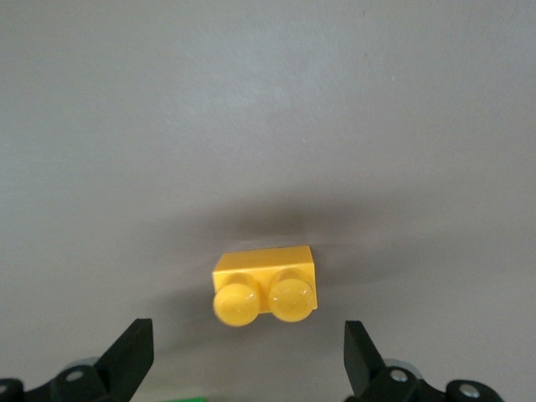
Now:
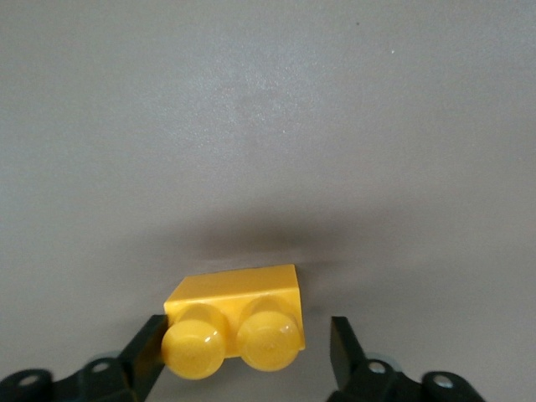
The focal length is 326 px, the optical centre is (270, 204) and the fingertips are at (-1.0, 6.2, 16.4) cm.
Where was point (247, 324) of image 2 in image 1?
[276, 288]
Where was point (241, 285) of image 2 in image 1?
[269, 260]
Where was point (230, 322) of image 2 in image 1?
[262, 286]
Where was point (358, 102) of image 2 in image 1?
[364, 118]
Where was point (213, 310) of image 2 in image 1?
[249, 277]
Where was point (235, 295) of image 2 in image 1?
[265, 267]
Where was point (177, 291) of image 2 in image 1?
[220, 263]
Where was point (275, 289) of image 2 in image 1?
[295, 263]
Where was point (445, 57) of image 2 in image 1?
[437, 83]
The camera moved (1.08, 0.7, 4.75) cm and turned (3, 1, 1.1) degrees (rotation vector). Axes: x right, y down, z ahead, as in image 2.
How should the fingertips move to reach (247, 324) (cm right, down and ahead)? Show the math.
In image 1: (276, 288)
Lens distortion: small
Corrected for the turn = (276, 288) rotated by (-3, -1, -1.1) degrees = (272, 306)
Disparity in x = 272 − 247 = 25 px
Pixels from centre = 272 − 270 = 2 px
Depth = (focal length × move right − pixels from centre × move ahead) / disparity = (326 × 1.08 − 2 × 4.75) / 25 = (352.08 − 9.5) / 25 = 342.58 / 25 = 13.7 cm
Right of the camera = (x − centre x) × depth / focal length = (247 − 270) × 13.7 / 326 = -1.0 cm
Down from the camera = (y − centre y) × depth / focal length = (324 − 204) × 13.7 / 326 = 5.0 cm
Offset = (right, down, depth) − fingertips = (-1.0, 5.0, 13.7) − (-1.0, 6.2, 16.4) = (0.0, -1.2, -2.7) cm
Would the fingertips close on that exact spot? maybe
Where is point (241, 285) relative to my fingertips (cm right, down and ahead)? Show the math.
In image 1: (269, 260)
Lens distortion: small
Corrected for the turn = (269, 260) rotated by (-3, -1, -1.1) degrees = (265, 278)
Disparity in x = 265 − 241 = 24 px
Pixels from centre = 265 − 270 = -5 px
Depth = (focal length × move right − pixels from centre × move ahead) / disparity = (326 × 1.08 − (-5) × 4.75) / 24 = (352.08 − (-23.75)) / 24 = 375.83 / 24 = 15.7 cm
Right of the camera = (x − centre x) × depth / focal length = (241 − 270) × 15.7 / 326 = -1.4 cm
Down from the camera = (y − centre y) × depth / focal length = (285 − 204) × 15.7 / 326 = 3.9 cm
Offset = (right, down, depth) − fingertips = (-1.4, 3.9, 15.7) − (-1.0, 6.2, 16.4) = (-0.4, -2.3, -0.7) cm
Would the fingertips close on that exact spot? no
